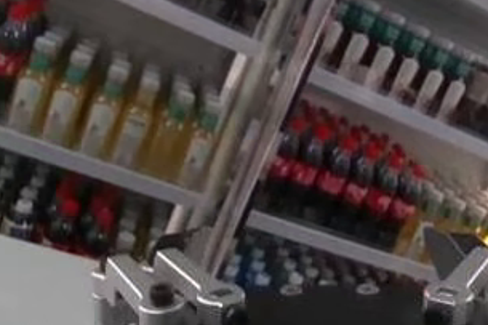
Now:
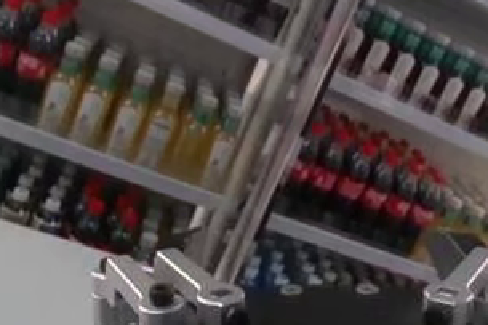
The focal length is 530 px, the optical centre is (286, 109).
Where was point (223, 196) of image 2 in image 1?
[201, 193]
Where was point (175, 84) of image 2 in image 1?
[150, 79]
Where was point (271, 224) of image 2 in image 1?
[250, 222]
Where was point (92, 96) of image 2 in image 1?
[63, 94]
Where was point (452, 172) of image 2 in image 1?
[432, 165]
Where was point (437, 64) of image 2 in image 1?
[417, 57]
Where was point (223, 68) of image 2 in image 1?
[200, 63]
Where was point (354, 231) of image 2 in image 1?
[335, 227]
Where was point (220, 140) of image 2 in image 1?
[197, 137]
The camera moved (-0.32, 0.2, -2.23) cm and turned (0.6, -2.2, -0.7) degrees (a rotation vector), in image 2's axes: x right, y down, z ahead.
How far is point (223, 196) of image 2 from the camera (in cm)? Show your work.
In image 1: (201, 193)
Lens distortion: small
Without the rotation = (201, 193) rotated by (-0.6, 2.2, 0.7) degrees = (221, 197)
Parallax in x = 221 - 223 = -2 px, too small to triangulate
Depth by eye: about 117.5 cm
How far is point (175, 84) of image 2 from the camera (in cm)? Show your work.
In image 1: (150, 79)
Lens distortion: small
Without the rotation = (150, 79) rotated by (-0.6, 2.2, 0.7) degrees = (172, 83)
Parallax in x = 172 - 175 = -3 px, too small to triangulate
Depth by eye: about 115.4 cm
